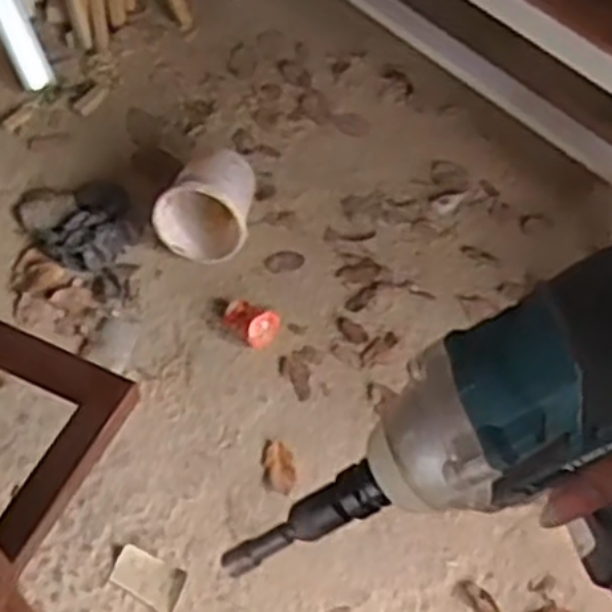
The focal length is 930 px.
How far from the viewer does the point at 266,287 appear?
192.0cm

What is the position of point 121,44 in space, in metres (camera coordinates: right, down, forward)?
(-0.455, -0.643, 2.358)

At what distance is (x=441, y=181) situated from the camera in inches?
82.71

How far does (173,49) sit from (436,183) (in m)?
0.768

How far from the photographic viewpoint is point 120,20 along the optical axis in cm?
238.4

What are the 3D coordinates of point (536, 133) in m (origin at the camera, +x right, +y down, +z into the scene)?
(0.518, -0.385, 2.104)

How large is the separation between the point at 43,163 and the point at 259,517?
1017 millimetres

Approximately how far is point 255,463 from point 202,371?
21.7 centimetres

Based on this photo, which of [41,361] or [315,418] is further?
[315,418]

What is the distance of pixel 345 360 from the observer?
181.0 cm

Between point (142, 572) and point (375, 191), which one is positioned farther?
point (375, 191)

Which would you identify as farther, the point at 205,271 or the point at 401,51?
the point at 401,51

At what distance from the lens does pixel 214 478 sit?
5.501 feet

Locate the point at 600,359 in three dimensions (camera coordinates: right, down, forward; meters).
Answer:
(0.091, 0.016, 0.286)

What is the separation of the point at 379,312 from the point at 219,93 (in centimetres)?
71.8

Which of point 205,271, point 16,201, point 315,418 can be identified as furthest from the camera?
point 16,201

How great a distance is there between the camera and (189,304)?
1.895 meters

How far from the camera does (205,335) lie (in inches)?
73.28

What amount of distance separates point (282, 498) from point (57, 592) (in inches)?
16.33

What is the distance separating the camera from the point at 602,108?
202.2 centimetres

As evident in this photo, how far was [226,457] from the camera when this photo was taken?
1.717 meters

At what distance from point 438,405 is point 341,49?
2.134m

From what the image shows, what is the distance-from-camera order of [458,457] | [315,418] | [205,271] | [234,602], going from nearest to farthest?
[458,457], [234,602], [315,418], [205,271]
